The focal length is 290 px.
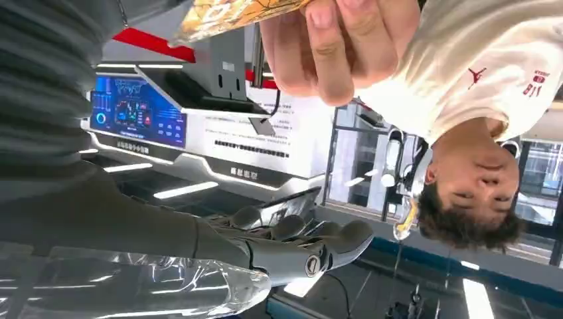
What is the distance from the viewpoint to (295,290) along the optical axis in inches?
106.58

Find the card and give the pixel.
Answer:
[229,13]

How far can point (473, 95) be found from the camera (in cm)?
68.4
